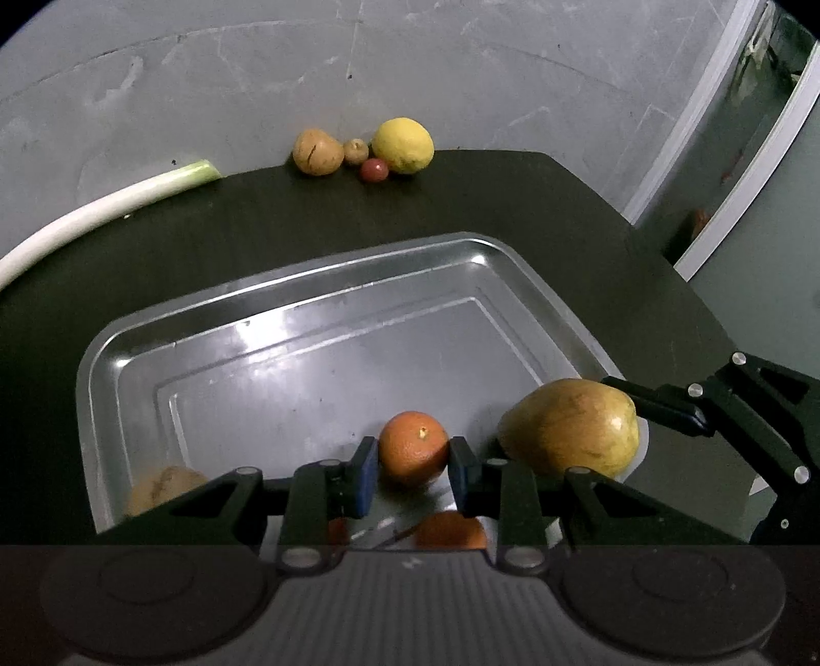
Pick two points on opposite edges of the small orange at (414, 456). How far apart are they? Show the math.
True span ≈ 3.2 cm
Edge pixels: (414, 411), (414, 488)
Span in the image = 488 - 411 = 77 px
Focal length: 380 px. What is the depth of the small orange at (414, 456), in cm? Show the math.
Distance = focal length × true span / span in the image = 380 × 3.2 / 77 = 15.8 cm
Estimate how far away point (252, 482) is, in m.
0.088
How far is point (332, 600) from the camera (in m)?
0.046
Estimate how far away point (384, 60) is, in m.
0.268
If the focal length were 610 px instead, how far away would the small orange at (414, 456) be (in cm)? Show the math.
Distance = focal length × true span / span in the image = 610 × 3.2 / 77 = 25.4 cm
